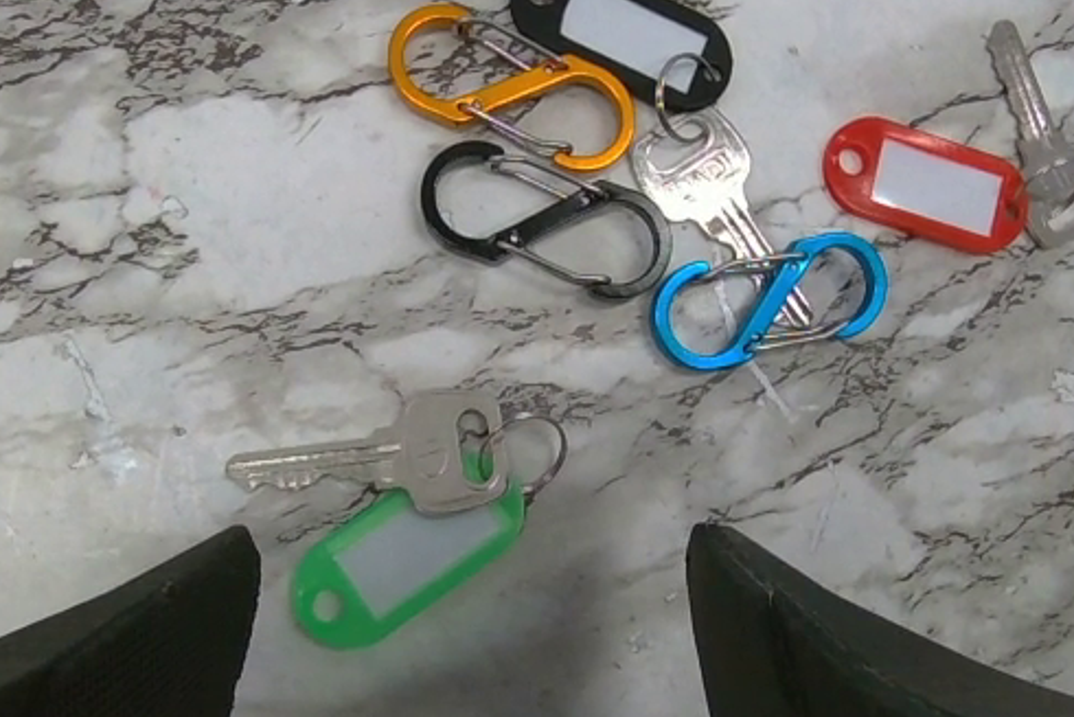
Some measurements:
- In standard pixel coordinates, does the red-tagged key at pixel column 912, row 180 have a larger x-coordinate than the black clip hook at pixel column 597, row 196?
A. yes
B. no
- A. yes
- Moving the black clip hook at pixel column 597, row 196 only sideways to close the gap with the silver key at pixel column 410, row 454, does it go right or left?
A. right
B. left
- B. left
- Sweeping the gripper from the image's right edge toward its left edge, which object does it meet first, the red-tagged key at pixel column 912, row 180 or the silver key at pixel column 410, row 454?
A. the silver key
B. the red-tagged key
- B. the red-tagged key
